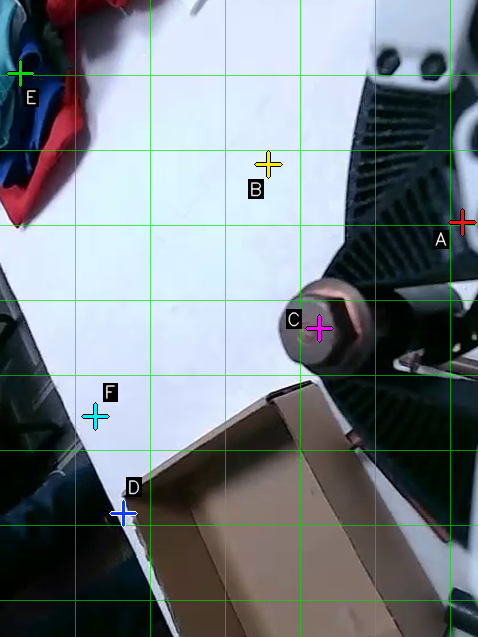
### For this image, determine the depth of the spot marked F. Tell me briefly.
443 millimeters from the camera.

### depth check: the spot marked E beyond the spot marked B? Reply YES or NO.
YES

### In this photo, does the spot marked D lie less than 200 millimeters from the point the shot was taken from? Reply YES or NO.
NO

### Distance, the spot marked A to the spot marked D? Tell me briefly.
Around 415 millimeters.

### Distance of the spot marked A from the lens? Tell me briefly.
80 millimeters.

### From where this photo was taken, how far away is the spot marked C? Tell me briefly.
Roughly 113 millimeters.

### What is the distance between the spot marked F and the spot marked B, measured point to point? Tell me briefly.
About 263 millimeters apart.

